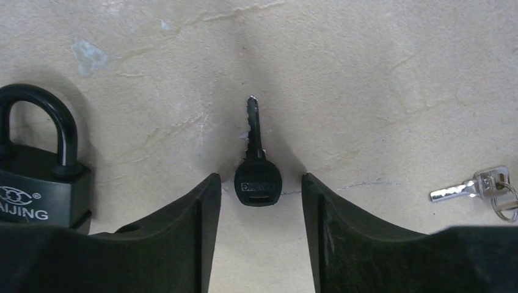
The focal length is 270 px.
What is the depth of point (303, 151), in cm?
14.4
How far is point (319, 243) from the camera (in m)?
0.100
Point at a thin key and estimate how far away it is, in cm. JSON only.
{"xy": [254, 152], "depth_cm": 14.2}
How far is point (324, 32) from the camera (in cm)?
11.8
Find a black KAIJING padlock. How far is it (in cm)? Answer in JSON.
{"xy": [46, 180], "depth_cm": 13.1}
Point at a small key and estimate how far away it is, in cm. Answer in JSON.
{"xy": [258, 180], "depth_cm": 14.2}
